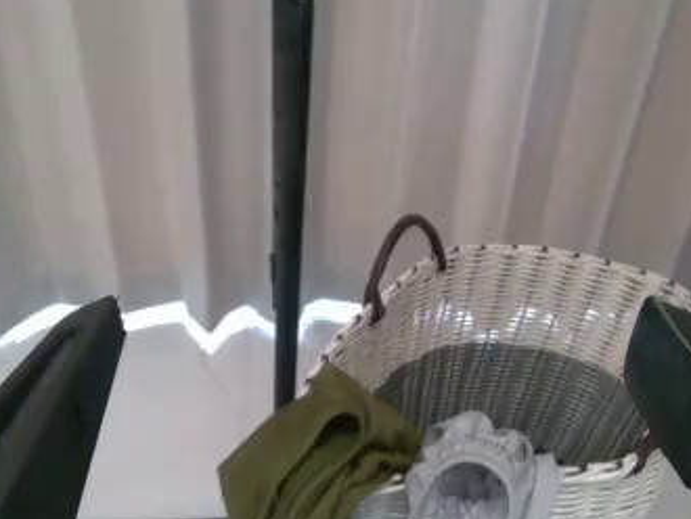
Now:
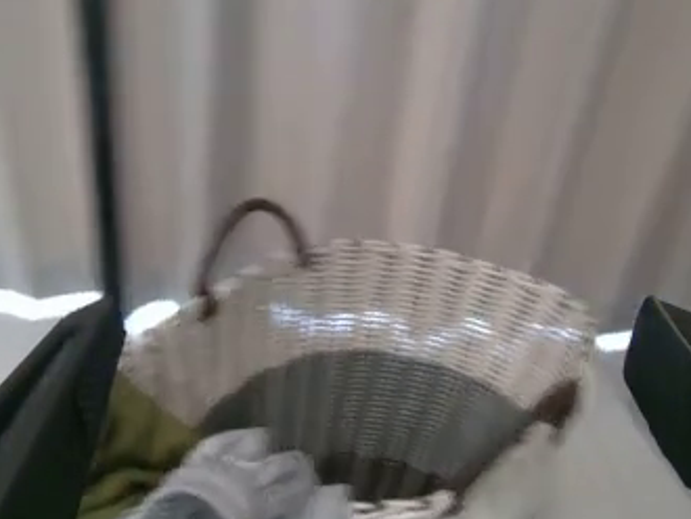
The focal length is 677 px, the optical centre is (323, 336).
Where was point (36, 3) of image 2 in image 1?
[136, 38]
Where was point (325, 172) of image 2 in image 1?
[399, 178]
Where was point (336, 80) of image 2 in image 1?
[410, 93]
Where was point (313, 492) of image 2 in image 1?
[533, 460]
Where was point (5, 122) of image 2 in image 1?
[103, 149]
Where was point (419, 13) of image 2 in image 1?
[488, 28]
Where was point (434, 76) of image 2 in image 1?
[501, 84]
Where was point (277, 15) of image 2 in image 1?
[357, 37]
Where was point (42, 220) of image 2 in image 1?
[135, 238]
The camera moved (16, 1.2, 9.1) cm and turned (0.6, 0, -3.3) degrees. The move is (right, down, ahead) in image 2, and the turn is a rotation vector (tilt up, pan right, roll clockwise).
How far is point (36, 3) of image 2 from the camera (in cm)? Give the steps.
Same point in image 1: (136, 38)
Lens distortion: small
With the camera's turn undone = (136, 38) rotated by (-0.6, 0, 3.3) degrees = (154, 36)
Parallax in x = 154 − 36 = 118 px
Pixels from centre = 154 − 323 = -169 px
Depth = (focal length × move right − pixels from centre × move ahead) / parallax = (677 × 16 − (-169) × 9.1) / 118 = (10832 − (-1537.9)) / 118 = 12369.9 / 118 = 104.8 cm
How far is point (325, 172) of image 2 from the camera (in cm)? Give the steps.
Same point in image 1: (399, 178)
Lens distortion: small
With the camera's turn undone = (399, 178) rotated by (-0.6, 0, 3.3) degrees = (408, 190)
Parallax in x = 408 − 325 = 83 px
Pixels from centre = 408 − 323 = 85 px
Depth = (focal length × move right − pixels from centre × move ahead) / parallax = (677 × 16 − 85 × 9.1) / 83 = (10832 − 773.5) / 83 = 10058.5 / 83 = 121.2 cm
